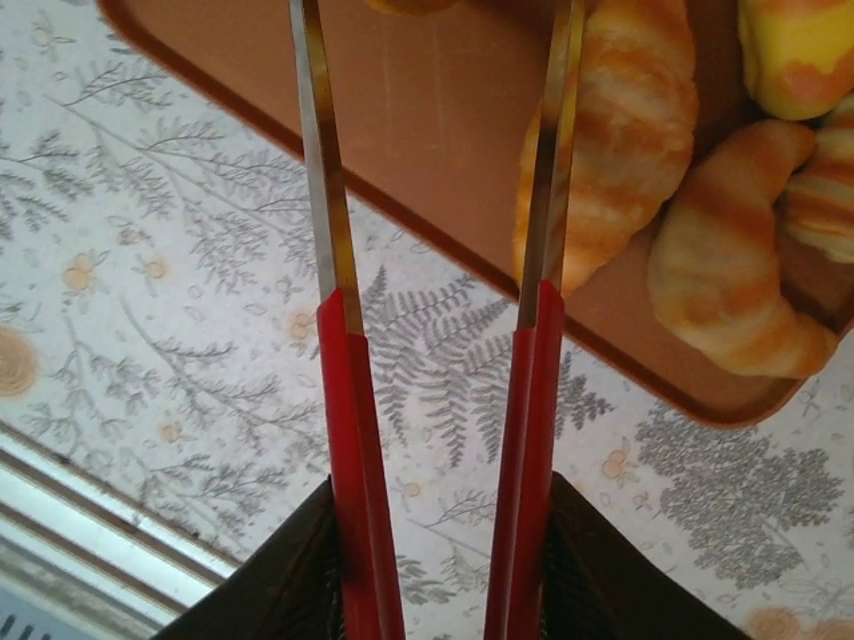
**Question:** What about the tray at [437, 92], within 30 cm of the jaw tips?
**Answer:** yes

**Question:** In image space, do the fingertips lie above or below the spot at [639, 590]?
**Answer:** In the picture, the fingertips are above the spot at [639, 590].

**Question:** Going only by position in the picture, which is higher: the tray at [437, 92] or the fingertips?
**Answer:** The tray at [437, 92] is higher in the picture.

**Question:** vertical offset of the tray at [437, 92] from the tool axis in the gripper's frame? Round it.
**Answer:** The up/down offset of the tray at [437, 92] from the tool axis, in the gripper frame, is 6 cm up.

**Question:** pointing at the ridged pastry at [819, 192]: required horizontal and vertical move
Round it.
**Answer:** To line the gripper up with the ridged pastry at [819, 192], it should move 16 cm to the right and 2 cm up.

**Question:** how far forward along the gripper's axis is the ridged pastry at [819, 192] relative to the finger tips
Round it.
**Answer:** The ridged pastry at [819, 192] lies ahead of the gripper tips, along the gripper axis, by 15 cm.

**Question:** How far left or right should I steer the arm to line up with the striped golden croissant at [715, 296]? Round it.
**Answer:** The horizontal offset in the image from the tool tip to the striped golden croissant at [715, 296] is 12 cm to the right.

